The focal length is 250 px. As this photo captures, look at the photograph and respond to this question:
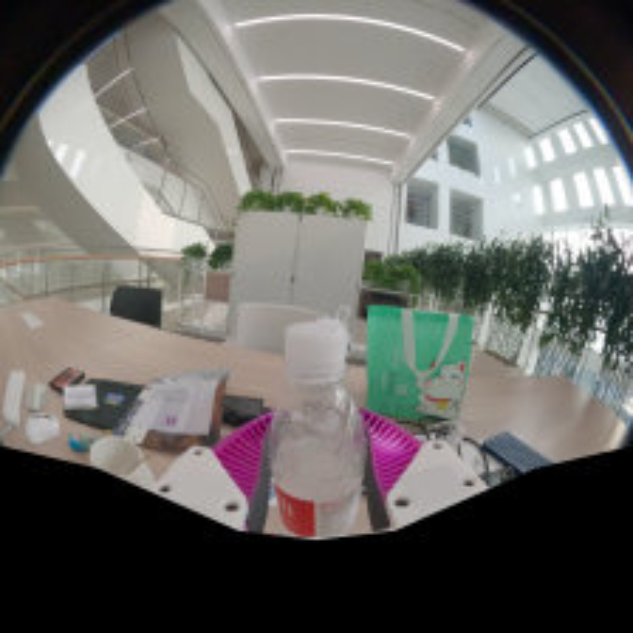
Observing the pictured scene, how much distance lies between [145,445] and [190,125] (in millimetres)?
5211

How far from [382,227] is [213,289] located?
5.750m

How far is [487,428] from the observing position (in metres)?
0.460

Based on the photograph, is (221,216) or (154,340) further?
(221,216)

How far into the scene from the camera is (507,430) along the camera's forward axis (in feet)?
1.410

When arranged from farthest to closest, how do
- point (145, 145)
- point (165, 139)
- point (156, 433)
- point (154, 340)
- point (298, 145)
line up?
point (298, 145)
point (165, 139)
point (145, 145)
point (154, 340)
point (156, 433)

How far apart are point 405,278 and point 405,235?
4.574m

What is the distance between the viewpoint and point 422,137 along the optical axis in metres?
4.338

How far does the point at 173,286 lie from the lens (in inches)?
168.22

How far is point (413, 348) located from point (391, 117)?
6.163m

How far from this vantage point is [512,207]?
12.670 feet

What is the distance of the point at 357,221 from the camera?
2.614 meters

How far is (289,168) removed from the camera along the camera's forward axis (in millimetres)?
6883

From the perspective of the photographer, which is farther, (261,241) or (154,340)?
(261,241)

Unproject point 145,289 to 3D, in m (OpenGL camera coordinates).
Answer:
(-1.069, 0.158, -1.249)

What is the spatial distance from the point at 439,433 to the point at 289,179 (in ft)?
26.311

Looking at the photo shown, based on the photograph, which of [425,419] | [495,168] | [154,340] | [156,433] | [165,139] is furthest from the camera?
[495,168]

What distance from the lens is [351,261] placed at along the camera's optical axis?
8.730 feet

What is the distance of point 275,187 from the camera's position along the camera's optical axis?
22.951ft

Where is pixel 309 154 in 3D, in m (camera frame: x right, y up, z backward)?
(-0.271, 5.047, -6.543)

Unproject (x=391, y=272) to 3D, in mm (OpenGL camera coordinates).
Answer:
(834, 483, -2703)

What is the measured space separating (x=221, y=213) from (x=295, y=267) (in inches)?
173.76

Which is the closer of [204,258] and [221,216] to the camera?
[204,258]
